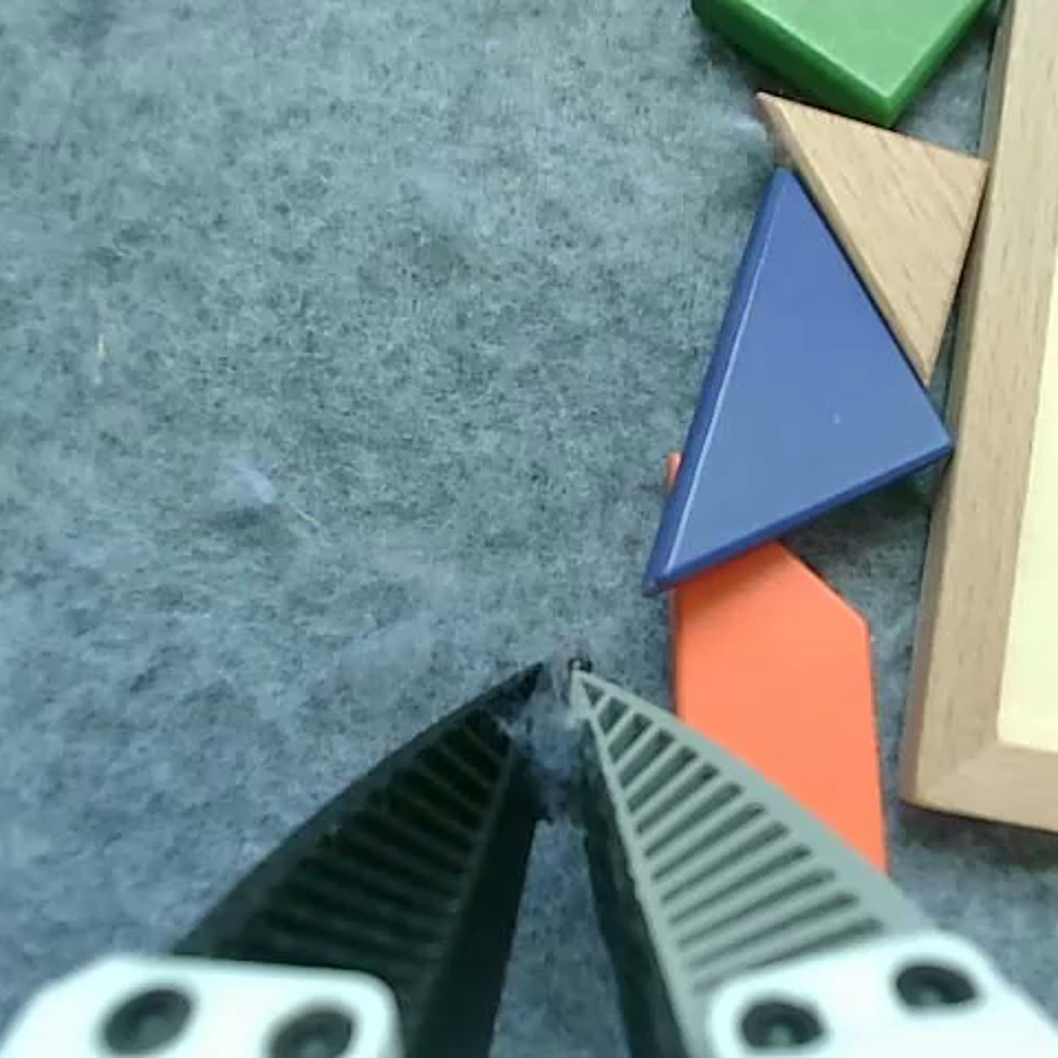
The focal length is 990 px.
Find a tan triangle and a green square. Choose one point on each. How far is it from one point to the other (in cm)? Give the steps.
Tan triangle: pixel (900, 197), depth ≈ 13.6 cm
Green square: pixel (860, 56), depth ≈ 13.9 cm
Difference across the image ≈ 2.1 cm
Depth difference = 13.9 - 13.6 = 0.3 cm
Total distance = √(difference across the image² + depth difference²) = √(2.1² + 0.3²) = 2.1 cm
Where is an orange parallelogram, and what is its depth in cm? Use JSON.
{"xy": [772, 660], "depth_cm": 12.6}
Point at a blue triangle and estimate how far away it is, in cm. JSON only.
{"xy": [816, 413], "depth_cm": 12.9}
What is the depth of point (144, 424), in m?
0.140
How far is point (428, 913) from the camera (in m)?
0.089
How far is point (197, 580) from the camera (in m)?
0.137
